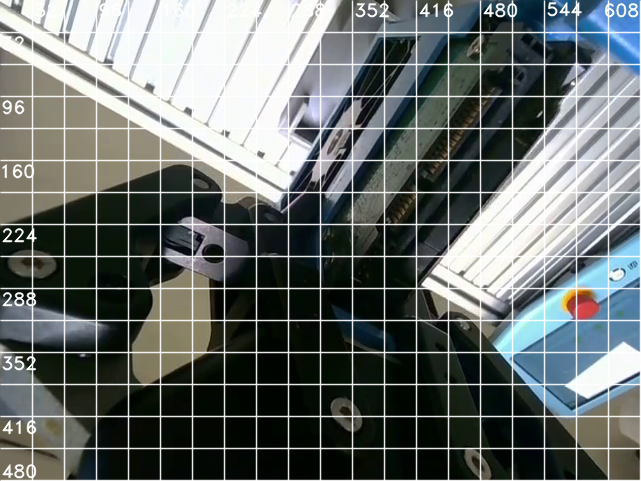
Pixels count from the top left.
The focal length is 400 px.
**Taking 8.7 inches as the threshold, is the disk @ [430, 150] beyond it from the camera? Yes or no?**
No

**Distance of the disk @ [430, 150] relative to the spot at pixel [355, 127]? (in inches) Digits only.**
2.4

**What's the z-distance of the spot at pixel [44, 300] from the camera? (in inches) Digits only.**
2.4

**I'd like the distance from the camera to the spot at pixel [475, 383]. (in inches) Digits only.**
4.1

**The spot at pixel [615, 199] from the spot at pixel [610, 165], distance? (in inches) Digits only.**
1.7

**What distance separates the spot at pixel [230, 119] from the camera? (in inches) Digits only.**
15.5

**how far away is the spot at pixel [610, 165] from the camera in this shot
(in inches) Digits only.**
16.3

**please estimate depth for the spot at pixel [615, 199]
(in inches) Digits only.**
17.1

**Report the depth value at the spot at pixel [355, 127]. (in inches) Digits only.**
6.2

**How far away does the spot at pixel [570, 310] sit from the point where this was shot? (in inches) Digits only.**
17.5

